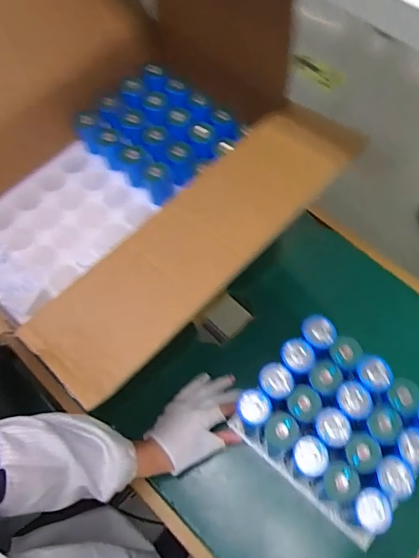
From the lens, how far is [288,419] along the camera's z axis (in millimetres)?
553

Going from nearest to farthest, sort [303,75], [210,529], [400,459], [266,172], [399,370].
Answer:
[400,459], [266,172], [210,529], [399,370], [303,75]

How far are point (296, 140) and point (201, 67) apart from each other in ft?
0.907

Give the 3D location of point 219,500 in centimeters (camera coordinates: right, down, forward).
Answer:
(1.5, 31.6, 68.0)

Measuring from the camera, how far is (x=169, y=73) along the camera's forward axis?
827 millimetres

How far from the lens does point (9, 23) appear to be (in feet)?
2.336

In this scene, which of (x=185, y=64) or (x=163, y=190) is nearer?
(x=163, y=190)

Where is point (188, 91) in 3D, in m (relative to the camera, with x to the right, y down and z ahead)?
(-0.032, -0.303, 0.792)

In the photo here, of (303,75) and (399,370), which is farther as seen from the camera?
(303,75)

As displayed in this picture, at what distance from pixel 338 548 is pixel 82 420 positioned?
0.419 m

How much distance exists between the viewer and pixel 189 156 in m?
0.729

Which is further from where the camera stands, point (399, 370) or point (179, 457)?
point (399, 370)

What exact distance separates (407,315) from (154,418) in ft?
1.417

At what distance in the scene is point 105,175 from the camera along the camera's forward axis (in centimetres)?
79.3

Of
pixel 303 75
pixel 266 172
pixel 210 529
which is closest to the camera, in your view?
pixel 266 172

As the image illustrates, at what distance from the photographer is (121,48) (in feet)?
2.551

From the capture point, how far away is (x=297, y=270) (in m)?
0.816

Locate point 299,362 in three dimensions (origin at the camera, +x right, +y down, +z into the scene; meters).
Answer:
(0.112, 0.103, 0.584)

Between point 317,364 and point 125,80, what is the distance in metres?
0.552

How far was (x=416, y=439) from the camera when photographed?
1.709 feet

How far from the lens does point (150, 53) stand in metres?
0.800

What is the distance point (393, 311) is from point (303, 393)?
0.289 metres

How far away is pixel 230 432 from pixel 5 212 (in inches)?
18.84
